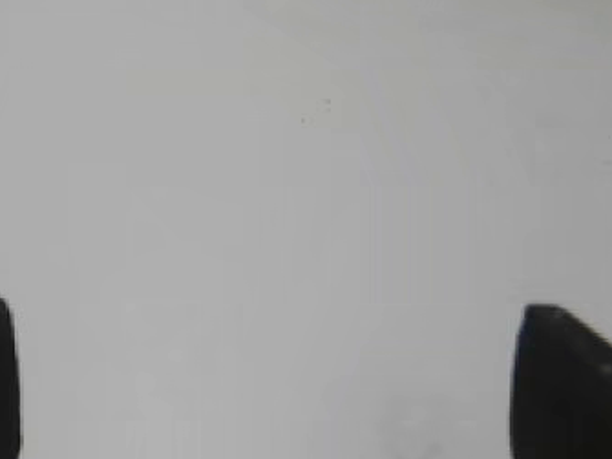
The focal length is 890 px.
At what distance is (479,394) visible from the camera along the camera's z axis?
1.085ft

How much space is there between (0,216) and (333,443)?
0.515ft

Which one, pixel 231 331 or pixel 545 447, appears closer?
pixel 545 447

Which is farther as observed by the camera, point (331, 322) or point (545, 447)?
point (331, 322)

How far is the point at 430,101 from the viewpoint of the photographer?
1.336 feet

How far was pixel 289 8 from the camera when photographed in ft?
1.428

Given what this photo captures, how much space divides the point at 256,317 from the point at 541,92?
0.575 feet

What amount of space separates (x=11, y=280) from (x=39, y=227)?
2.5 cm

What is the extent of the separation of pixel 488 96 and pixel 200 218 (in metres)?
0.147

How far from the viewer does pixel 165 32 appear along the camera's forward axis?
0.420 meters

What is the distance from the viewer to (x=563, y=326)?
0.375ft

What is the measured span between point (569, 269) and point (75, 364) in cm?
19.2

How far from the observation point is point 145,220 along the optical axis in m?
0.360

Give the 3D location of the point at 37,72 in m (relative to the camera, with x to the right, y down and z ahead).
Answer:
(-0.123, -0.071, 0.399)

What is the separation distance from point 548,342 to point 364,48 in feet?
1.079

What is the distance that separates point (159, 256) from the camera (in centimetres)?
35.1

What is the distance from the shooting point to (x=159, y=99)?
1.298ft

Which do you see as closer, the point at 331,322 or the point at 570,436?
the point at 570,436

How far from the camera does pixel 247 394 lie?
32.3cm

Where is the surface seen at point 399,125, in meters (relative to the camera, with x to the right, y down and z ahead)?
(0.041, -0.046, 0.398)

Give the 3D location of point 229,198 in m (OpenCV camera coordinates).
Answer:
(-0.032, -0.013, 0.369)
